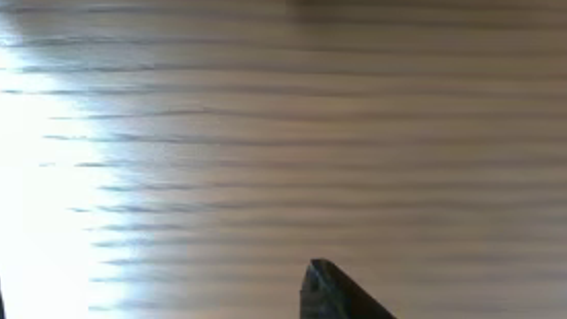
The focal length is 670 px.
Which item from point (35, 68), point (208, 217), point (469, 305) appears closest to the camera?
point (35, 68)

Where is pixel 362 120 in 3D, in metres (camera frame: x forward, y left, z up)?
(0.148, -0.016, 0.009)

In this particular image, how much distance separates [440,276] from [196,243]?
0.204 feet

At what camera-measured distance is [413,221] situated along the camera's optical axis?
16.5 centimetres

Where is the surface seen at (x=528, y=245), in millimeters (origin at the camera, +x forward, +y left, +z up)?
(179, -57, -20)

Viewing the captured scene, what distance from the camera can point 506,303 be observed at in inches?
7.35

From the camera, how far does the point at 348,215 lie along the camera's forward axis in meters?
0.159

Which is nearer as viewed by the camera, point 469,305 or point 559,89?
point 559,89

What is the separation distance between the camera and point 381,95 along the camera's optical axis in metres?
0.146

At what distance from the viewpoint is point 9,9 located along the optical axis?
11.4cm

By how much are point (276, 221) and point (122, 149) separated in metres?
0.040

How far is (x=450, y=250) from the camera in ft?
0.567

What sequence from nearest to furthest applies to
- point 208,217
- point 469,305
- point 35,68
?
1. point 35,68
2. point 208,217
3. point 469,305

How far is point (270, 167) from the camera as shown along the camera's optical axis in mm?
147

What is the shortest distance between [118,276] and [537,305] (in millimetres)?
108

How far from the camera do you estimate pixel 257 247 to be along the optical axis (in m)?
0.156

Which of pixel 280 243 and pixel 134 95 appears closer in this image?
pixel 134 95

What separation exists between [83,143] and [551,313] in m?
0.130

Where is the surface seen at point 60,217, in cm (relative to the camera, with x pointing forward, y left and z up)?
(13.8, 4.7, -1.3)

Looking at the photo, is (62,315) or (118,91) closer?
(118,91)

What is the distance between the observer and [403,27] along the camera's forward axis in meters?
0.140

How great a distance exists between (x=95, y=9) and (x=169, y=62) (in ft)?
0.060

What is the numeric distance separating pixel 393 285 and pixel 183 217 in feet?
0.185
